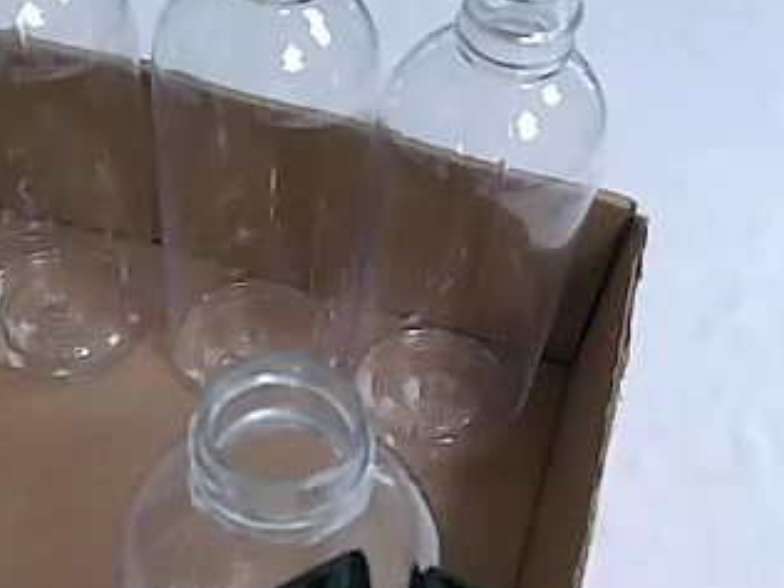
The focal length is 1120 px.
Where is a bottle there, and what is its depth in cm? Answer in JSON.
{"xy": [492, 110], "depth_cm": 19.5}
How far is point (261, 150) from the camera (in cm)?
22.1
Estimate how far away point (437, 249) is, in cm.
23.4
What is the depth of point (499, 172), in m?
0.205
